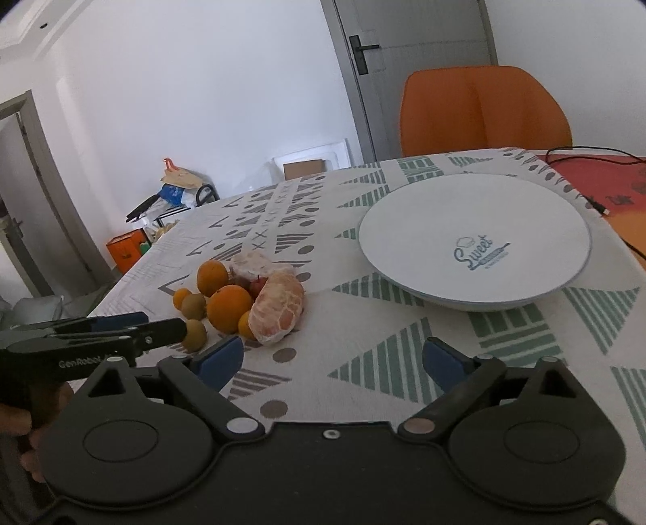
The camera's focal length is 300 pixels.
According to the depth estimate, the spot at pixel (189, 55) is 134.6 cm from the camera.
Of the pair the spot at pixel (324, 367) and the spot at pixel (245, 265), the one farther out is the spot at pixel (245, 265).
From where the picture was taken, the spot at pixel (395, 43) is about 124.8 cm away.
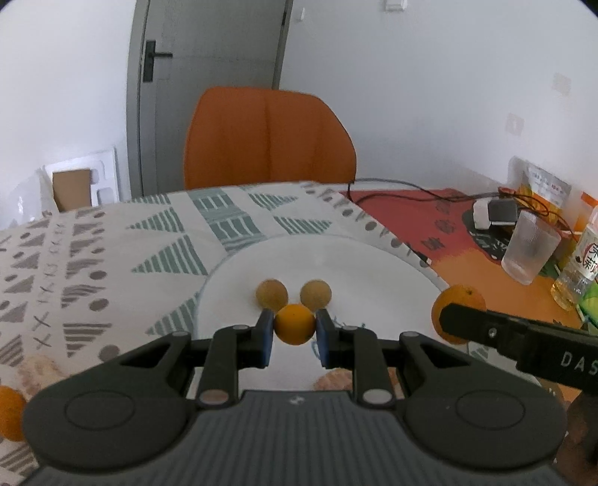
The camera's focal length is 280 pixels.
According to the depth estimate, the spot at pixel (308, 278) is 25.1 cm from the camera.
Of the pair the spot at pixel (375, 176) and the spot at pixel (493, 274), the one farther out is the spot at pixel (375, 176).
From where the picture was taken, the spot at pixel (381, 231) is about 34.9 cm away.
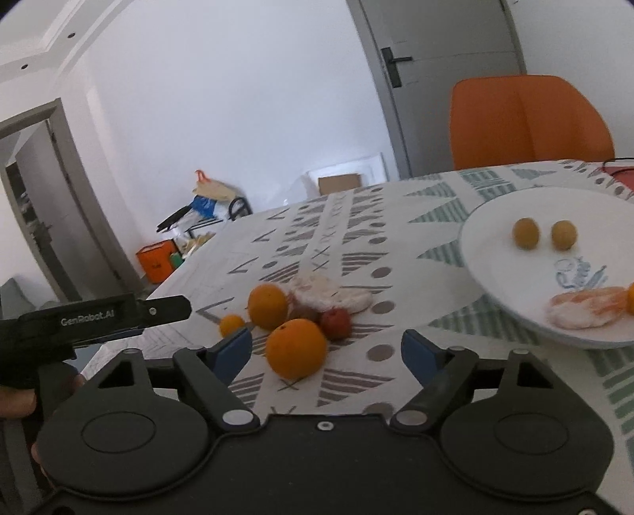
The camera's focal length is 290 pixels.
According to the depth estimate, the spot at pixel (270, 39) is 131.8 cm from the camera.
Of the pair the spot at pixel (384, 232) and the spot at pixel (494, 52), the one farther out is the spot at pixel (494, 52).
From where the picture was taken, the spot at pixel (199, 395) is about 6.2 cm away.
